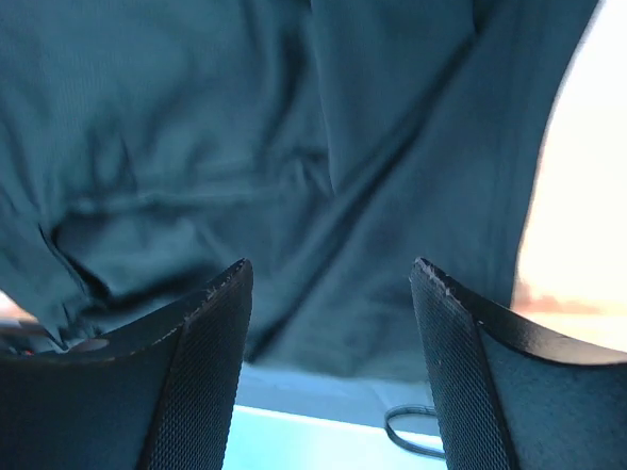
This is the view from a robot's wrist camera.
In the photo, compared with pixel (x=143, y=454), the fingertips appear higher.
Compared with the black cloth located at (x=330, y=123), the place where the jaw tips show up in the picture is lower.
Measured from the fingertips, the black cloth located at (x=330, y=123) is 6.7 centimeters away.
